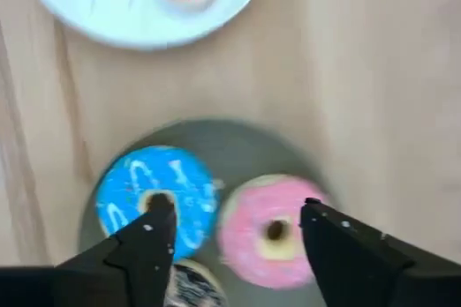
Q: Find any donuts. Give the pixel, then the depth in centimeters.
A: (x=274, y=231), 18.7 centimetres
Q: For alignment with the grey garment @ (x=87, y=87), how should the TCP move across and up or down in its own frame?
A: no grey garment visible
